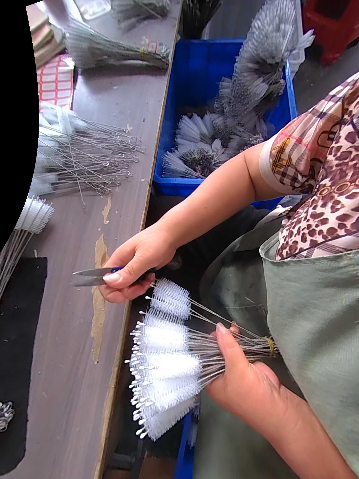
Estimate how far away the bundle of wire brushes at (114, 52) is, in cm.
42.2
